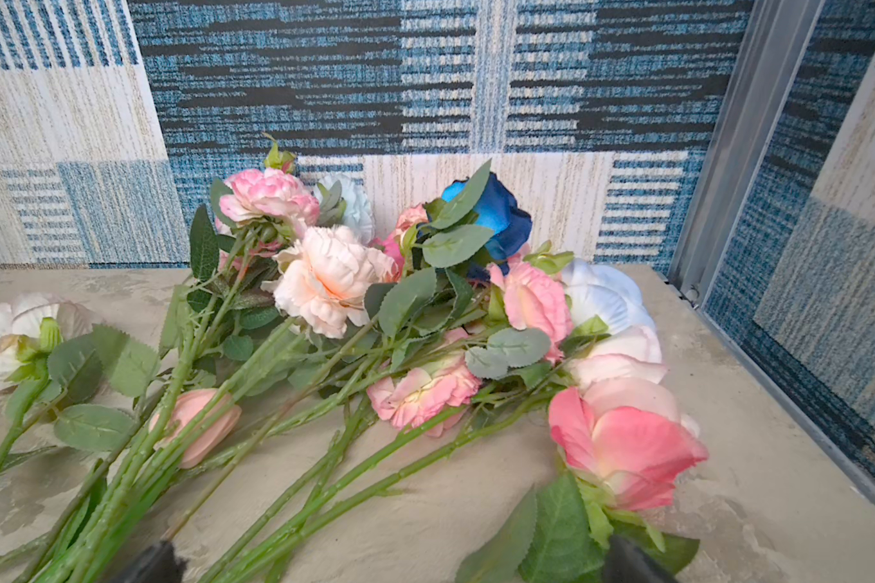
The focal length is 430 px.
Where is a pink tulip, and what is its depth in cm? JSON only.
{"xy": [619, 429], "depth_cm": 21.5}
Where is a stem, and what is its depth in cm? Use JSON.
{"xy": [15, 429], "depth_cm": 24.8}
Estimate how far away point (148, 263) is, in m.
0.53
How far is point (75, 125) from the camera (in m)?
0.45
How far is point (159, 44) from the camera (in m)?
0.41
